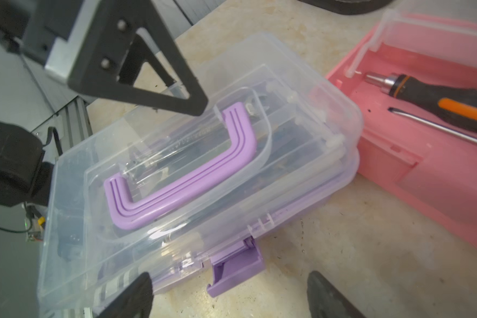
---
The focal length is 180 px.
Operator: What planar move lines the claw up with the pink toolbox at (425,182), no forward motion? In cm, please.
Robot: right: 15; up: 2
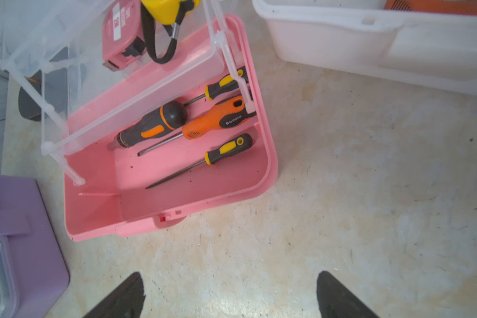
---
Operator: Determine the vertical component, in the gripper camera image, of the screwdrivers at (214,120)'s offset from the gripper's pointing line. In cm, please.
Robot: up: 4
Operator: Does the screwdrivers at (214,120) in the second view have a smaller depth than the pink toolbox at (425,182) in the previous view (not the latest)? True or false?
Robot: false
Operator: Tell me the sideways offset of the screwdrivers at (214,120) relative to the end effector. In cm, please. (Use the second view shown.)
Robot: left: 2
